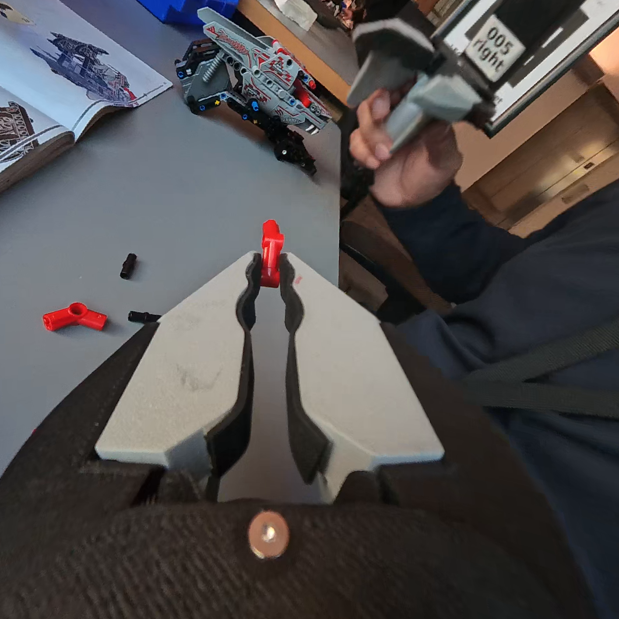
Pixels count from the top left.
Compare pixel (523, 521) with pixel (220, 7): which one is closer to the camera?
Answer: Pixel (523, 521).
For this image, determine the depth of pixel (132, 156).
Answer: 237 millimeters.
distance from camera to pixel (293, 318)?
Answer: 111 millimeters.
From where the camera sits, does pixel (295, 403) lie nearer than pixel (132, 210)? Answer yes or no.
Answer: Yes.
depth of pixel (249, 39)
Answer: 317 millimeters.
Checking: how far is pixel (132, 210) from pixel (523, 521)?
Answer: 227 millimeters.
